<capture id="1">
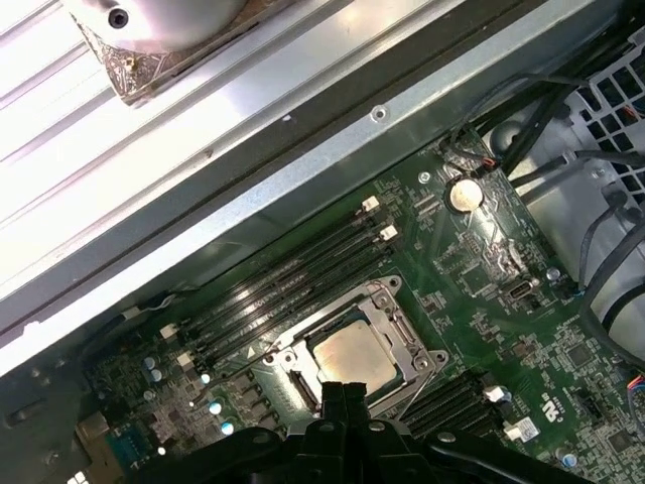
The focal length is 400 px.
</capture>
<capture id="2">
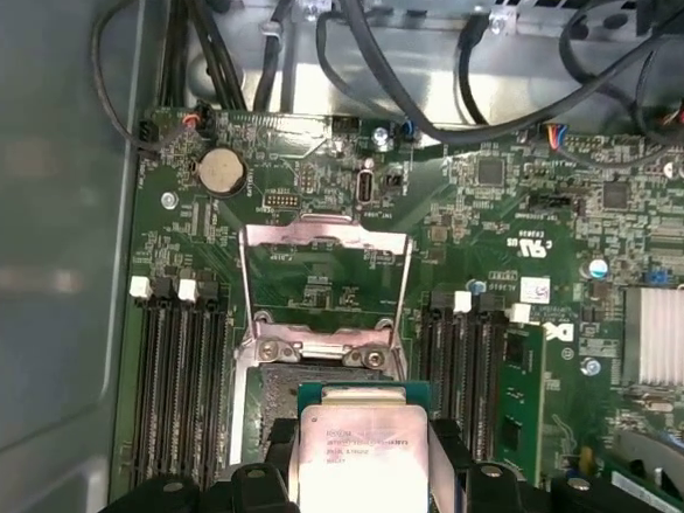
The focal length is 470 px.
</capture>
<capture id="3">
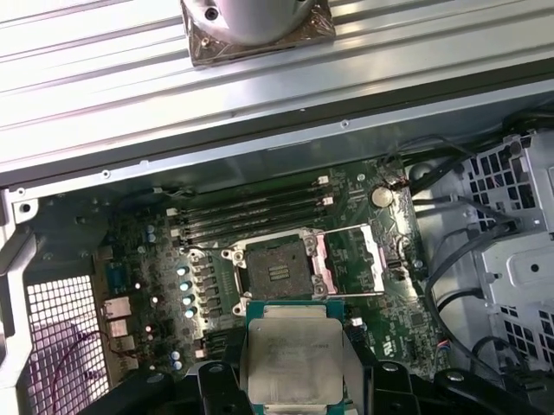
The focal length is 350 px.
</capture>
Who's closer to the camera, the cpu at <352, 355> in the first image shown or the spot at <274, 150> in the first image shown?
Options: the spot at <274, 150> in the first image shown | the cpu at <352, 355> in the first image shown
the spot at <274, 150> in the first image shown
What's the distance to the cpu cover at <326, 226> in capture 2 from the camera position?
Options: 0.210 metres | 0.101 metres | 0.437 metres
0.210 metres
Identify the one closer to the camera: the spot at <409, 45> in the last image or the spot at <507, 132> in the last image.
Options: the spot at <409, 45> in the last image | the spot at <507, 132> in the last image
the spot at <507, 132> in the last image
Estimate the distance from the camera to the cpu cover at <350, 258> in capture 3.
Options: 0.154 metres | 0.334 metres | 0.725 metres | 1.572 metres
0.334 metres
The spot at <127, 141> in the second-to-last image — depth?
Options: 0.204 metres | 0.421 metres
0.204 metres
